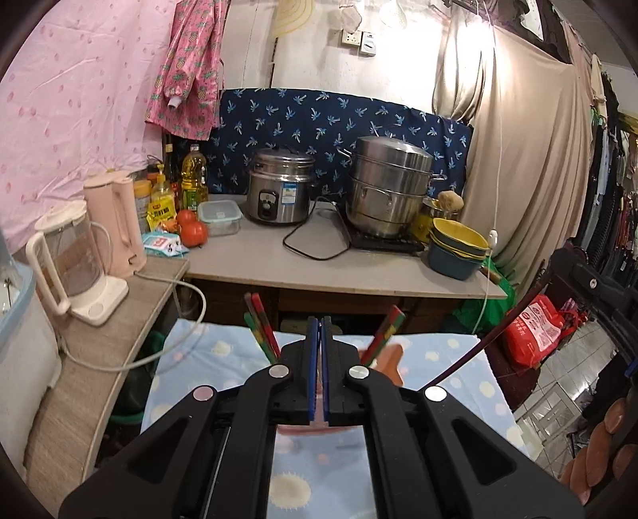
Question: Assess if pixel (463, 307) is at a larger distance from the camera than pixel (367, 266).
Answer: Yes

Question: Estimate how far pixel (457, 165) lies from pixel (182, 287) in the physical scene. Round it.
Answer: 124 centimeters

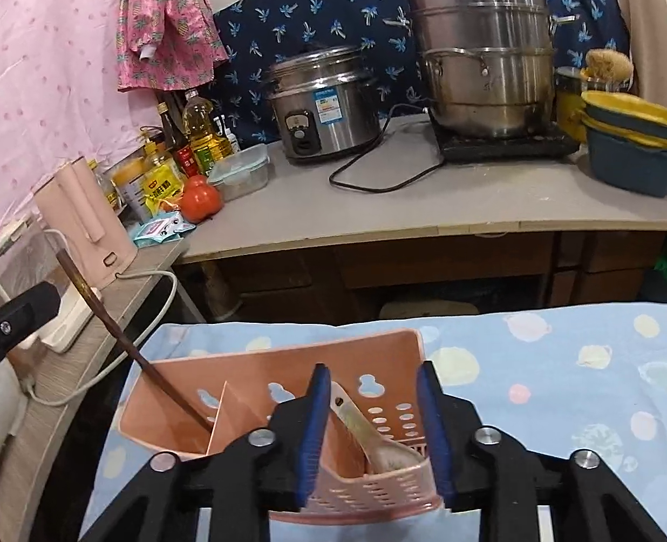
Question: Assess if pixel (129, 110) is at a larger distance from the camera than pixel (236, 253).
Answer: Yes

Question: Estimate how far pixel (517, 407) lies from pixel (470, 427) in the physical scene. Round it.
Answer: 21 centimeters

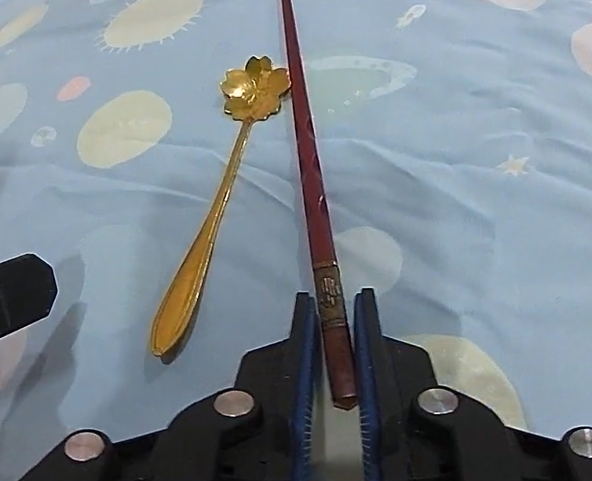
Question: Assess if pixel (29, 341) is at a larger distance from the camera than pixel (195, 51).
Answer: No

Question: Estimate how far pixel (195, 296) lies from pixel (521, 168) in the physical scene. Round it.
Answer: 11 centimeters

